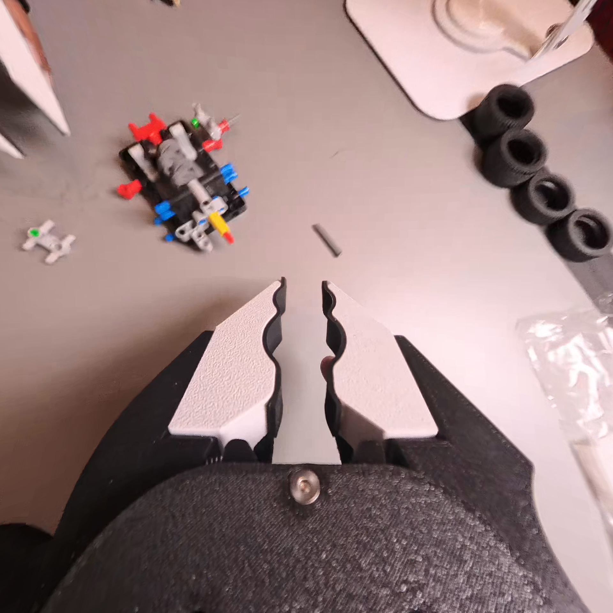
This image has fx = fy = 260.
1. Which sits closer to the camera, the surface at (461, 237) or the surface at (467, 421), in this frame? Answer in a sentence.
In the depth comparison of the surface at (461, 237) and the surface at (467, 421), the closer one is the surface at (467, 421).
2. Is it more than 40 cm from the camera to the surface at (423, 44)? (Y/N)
N
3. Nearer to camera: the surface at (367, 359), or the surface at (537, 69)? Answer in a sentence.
Of the surface at (537, 69) and the surface at (367, 359), the one nearer the lens is the surface at (367, 359).
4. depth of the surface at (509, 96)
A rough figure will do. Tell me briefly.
The depth of the surface at (509, 96) is 22 cm.
